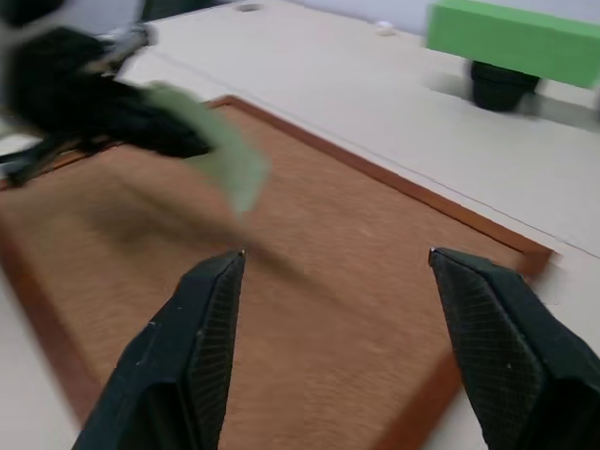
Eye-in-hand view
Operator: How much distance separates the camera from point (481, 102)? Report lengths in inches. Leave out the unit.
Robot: 19.3
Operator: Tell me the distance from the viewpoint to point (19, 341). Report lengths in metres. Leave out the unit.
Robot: 0.228
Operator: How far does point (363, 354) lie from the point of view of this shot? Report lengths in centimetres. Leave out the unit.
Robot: 21.8
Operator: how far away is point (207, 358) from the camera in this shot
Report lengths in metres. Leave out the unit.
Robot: 0.066
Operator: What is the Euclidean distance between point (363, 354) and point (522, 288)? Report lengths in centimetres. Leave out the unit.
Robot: 15.7
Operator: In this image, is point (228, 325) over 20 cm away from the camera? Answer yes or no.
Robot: No.
